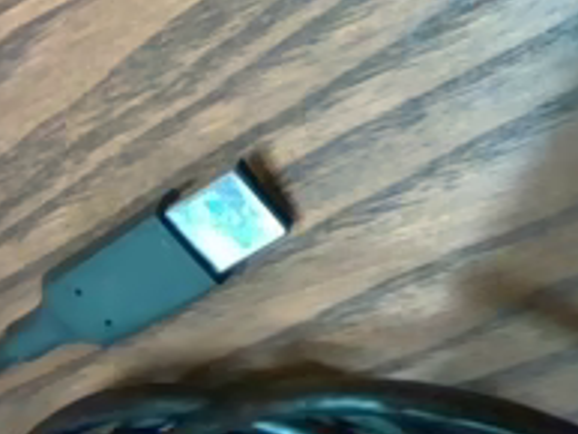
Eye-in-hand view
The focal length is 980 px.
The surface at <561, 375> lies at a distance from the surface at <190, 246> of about 5.3 centimeters.
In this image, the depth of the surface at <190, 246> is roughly 13.9 centimeters.
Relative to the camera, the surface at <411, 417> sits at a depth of 12.9 centimeters.
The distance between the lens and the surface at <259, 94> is 13.7 centimeters.
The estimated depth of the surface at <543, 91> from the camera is 11.6 centimeters.
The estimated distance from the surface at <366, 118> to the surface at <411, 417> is 4.0 centimeters.
